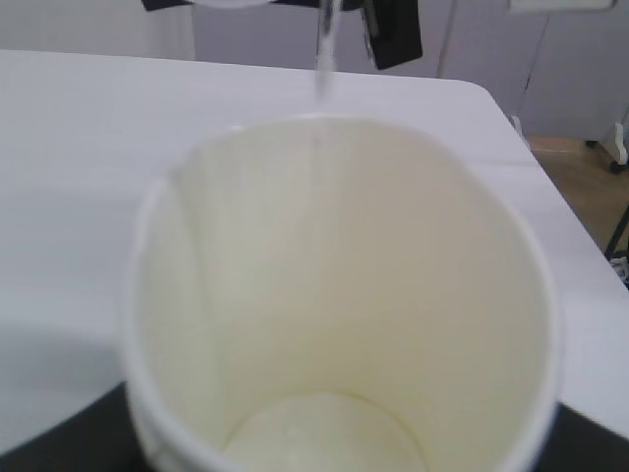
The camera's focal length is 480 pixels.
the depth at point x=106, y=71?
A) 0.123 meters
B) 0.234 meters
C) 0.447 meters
C
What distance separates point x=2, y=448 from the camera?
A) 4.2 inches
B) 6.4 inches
B
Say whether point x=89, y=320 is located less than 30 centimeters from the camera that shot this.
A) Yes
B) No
A
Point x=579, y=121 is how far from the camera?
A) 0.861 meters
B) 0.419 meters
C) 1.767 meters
C
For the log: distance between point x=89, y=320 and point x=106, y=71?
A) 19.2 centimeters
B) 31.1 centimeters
B
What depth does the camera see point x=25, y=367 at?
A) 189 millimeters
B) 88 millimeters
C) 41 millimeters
A
